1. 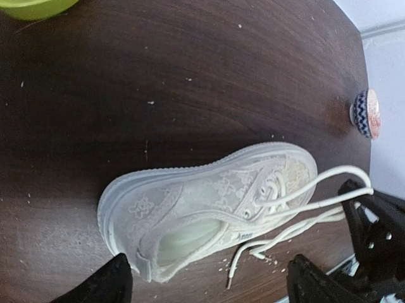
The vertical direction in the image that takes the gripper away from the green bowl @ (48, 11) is down.
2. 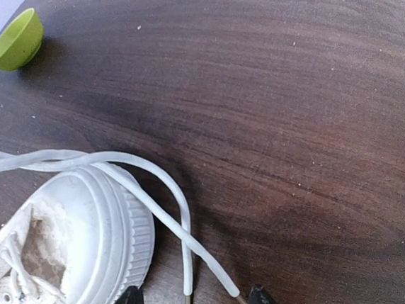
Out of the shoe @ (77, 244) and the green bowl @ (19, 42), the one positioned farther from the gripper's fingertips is the green bowl.
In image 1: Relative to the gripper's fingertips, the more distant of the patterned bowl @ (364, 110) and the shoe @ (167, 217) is the patterned bowl.
